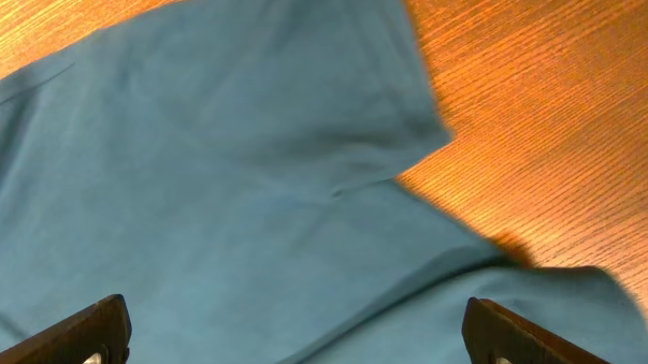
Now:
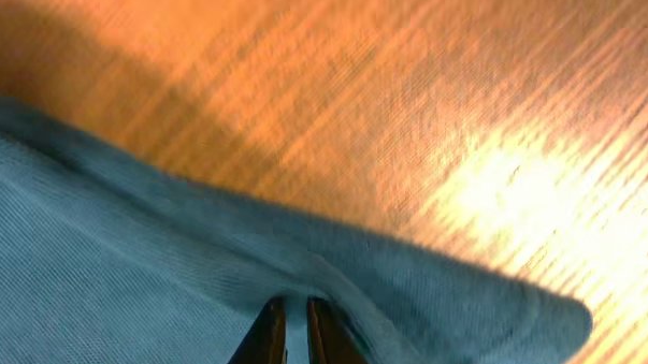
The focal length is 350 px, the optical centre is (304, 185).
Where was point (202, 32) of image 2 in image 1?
[535, 243]
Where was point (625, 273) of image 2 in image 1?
out of view
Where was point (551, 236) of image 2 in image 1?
out of view
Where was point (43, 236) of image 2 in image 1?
[432, 306]
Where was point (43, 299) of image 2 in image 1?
[422, 334]
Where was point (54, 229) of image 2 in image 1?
[438, 305]
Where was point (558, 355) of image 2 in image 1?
out of view
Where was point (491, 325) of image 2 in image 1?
out of view
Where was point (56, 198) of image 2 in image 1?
[447, 292]
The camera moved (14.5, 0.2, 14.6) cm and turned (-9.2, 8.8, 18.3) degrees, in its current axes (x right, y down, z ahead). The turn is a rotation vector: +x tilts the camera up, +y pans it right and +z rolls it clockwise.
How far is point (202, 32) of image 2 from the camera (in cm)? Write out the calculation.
Match in image 1: (535, 243)
Lens distortion: small
With the camera's turn undone = (535, 243) rotated by (9.2, -8.8, -18.3) degrees = (463, 124)
Shift in x = 463 − 202 = 261 px
Pixels from centre = 463 − 304 = 159 px
Depth = (focal length × move right − pixels from centre × move ahead) / shift = (350 × 14.5 − 159 × 14.6) / 261 = (5075 − 2321.4) / 261 = 2753.6 / 261 = 10.6 cm
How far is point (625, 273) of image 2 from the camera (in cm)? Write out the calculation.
Match in image 1: out of view, so can't triangulate
Estimated depth ≈ 12.5 cm
